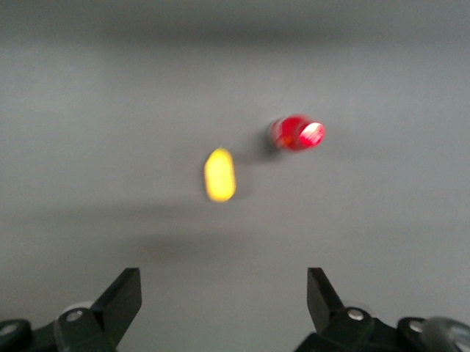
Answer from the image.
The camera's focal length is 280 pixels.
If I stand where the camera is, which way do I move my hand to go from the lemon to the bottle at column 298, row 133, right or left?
Right
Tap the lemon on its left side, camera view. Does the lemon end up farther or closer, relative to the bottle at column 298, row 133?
Closer
